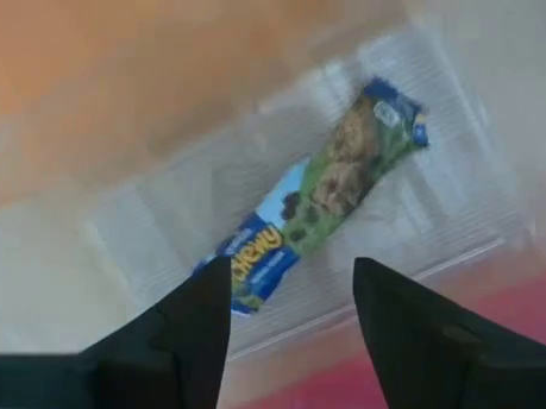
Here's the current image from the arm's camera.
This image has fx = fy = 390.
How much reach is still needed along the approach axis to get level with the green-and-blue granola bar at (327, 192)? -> Roughly 2 inches.
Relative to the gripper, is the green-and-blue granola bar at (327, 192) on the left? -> No.
